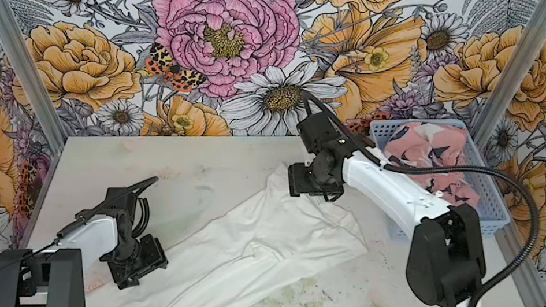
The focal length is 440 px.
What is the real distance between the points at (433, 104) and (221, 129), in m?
0.587
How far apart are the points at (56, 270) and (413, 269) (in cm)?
46.5
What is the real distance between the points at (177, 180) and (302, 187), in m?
0.396
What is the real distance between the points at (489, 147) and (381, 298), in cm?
60.2
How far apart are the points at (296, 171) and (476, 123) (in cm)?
65.2
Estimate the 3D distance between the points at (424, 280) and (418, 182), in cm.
51.7
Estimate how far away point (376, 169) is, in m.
0.680
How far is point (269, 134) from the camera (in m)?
1.279
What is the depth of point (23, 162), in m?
1.093
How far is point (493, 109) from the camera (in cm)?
116.9
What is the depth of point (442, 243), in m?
0.578
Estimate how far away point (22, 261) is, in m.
0.506
